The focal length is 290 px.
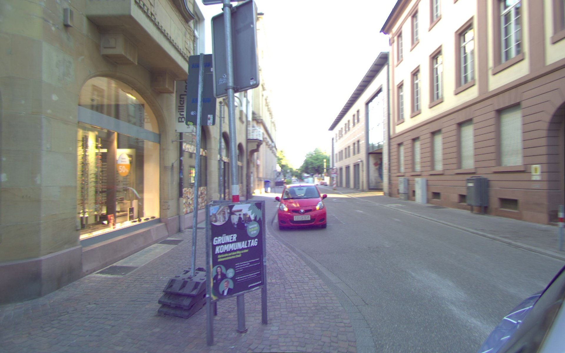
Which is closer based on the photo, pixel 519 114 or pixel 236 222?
pixel 236 222

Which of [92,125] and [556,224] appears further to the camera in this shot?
[556,224]

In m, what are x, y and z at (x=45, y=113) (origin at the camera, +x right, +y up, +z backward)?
(-3.05, 0.75, -3.83)

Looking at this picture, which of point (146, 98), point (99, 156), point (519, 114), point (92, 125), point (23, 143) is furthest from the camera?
point (519, 114)

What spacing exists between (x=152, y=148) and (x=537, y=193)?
12.1m

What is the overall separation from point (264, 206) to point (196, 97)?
506 inches

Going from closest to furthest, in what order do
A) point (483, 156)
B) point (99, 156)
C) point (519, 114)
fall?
1. point (99, 156)
2. point (519, 114)
3. point (483, 156)

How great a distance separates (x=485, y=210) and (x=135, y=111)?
13208 millimetres

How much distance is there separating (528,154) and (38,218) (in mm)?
13257

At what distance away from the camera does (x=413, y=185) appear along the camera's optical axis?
19411 millimetres

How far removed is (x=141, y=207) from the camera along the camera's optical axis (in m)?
7.80

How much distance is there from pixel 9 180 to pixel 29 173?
21 cm

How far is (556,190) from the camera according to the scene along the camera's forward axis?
9.10 meters

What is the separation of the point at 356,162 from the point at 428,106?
20526mm

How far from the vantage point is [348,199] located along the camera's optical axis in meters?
22.3

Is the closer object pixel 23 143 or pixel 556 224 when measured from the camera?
pixel 23 143

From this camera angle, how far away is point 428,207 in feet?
49.5

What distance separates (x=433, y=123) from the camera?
54.8ft

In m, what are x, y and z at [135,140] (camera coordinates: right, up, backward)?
(-3.85, 0.84, -7.83)

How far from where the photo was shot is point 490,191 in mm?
11837

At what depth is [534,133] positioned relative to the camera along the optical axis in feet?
32.0

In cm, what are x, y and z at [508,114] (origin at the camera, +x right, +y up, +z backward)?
(884, 218, -1126)

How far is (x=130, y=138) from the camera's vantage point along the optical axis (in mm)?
7839
